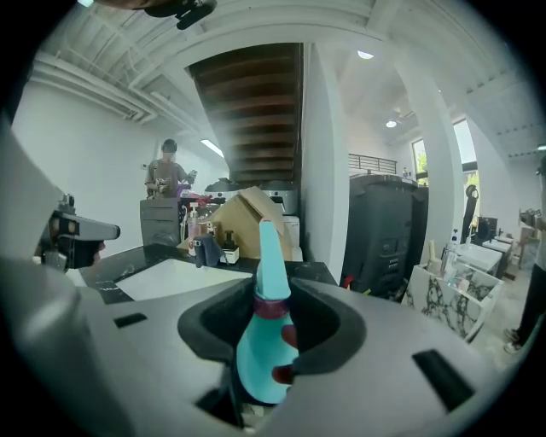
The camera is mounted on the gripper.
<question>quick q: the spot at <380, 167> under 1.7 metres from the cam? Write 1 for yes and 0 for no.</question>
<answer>0</answer>
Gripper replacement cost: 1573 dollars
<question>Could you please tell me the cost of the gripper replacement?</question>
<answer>The gripper replacement costs 1573 dollars.</answer>
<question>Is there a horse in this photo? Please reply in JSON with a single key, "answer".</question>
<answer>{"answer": "no"}</answer>
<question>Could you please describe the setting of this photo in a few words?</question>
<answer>An indoor, white-walled workspace</answer>
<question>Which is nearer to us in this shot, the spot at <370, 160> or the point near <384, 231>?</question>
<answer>point near <384, 231></answer>
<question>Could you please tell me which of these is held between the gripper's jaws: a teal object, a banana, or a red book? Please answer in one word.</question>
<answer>Teal</answer>
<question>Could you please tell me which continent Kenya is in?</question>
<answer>Kenya is in Africa.</answer>
